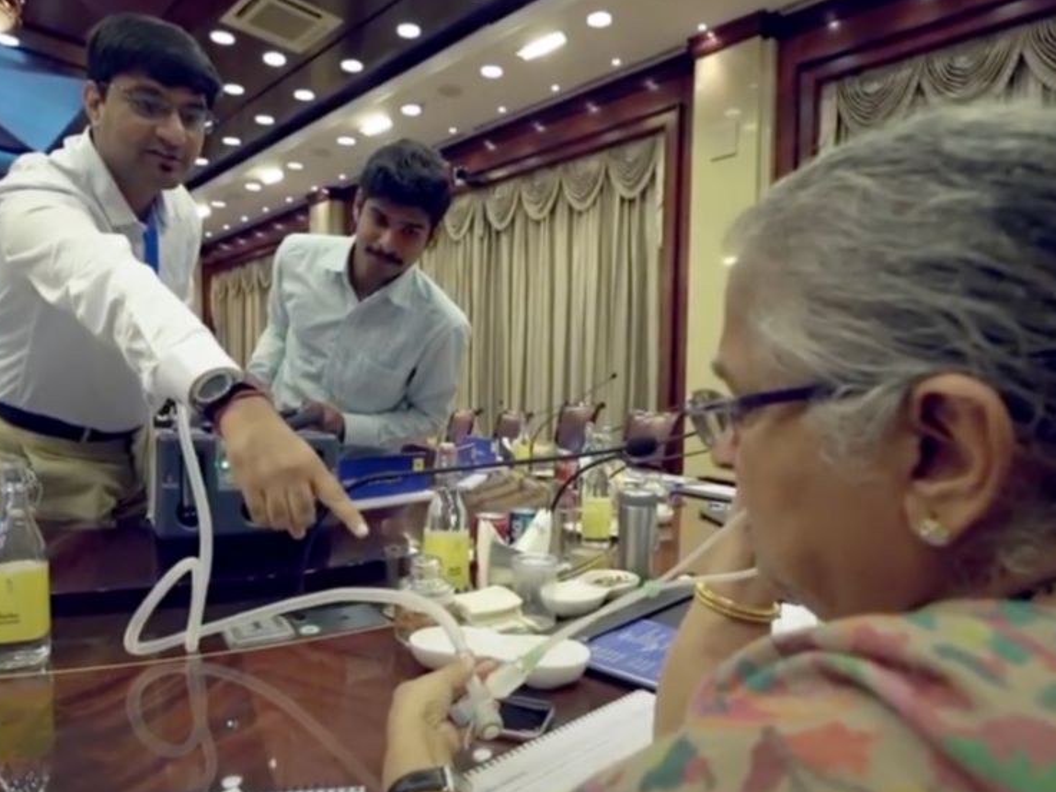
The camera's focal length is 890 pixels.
Can you tell how far the glass bottle with yellow drink located at [16, 577] is from the camera (centimetres)?

97.4 centimetres

At what distance from the camera does the white plate located at [505, 650] appear (centimetres)?

99.2 centimetres

What distance is there between the eyeglasses located at [738, 410] and the white plate located at [505, 650] (centimetres)?

48.2 centimetres

I'm curious how long the white plate located at [505, 650] is. (in centimetres)

19.4 centimetres

